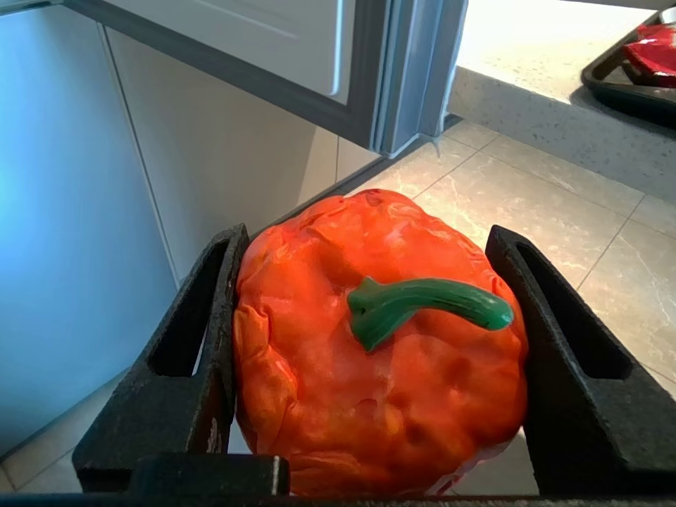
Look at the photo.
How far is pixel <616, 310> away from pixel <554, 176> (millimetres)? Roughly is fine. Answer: 628 mm
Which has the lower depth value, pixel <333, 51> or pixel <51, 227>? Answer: Pixel <333, 51>
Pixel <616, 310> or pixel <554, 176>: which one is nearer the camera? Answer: Pixel <616, 310>
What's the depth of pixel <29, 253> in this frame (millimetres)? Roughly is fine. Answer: 744 mm
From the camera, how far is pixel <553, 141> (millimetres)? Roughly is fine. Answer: 341 mm
